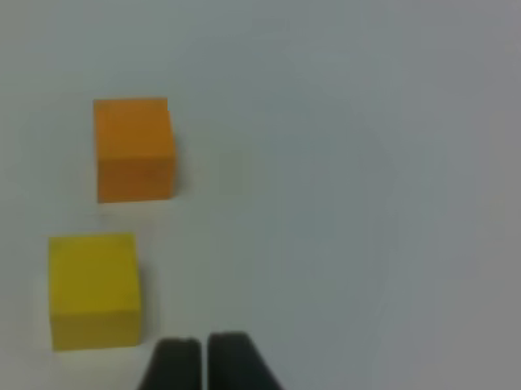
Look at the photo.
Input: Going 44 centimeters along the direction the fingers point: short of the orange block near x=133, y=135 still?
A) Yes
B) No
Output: B
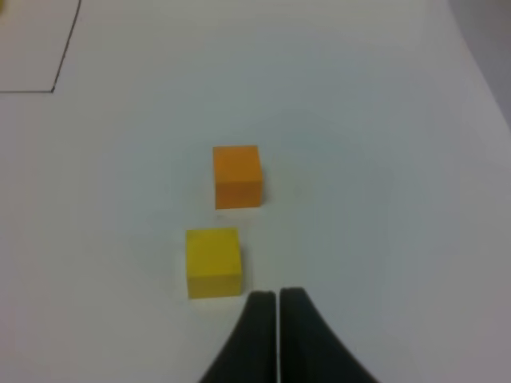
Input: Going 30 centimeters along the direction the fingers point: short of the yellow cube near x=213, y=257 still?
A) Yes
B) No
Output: B
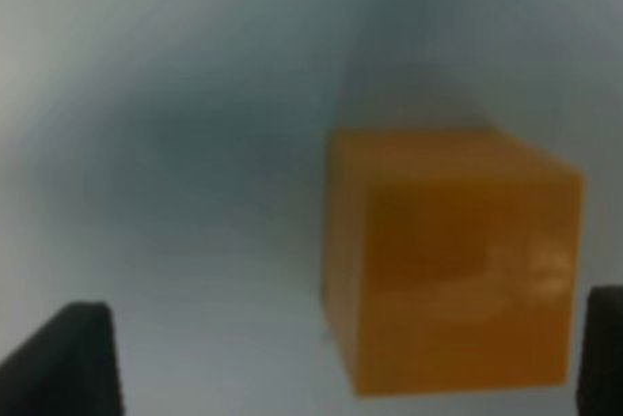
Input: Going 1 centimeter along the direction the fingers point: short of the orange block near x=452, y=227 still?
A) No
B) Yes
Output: B
